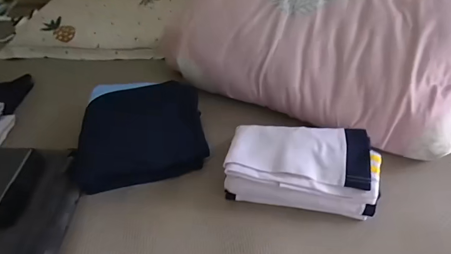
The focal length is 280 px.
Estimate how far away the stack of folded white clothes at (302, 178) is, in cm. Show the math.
Endpoints: (223, 166), (379, 175)
True span ≈ 28.6 cm
Span in pixels = √((379 − 223)² + (175 − 166)²) = 156 px
Distance from the camera = focal length × true span ÷ span in pixels = 280 × 28.6 ÷ 156 = 51.3 cm
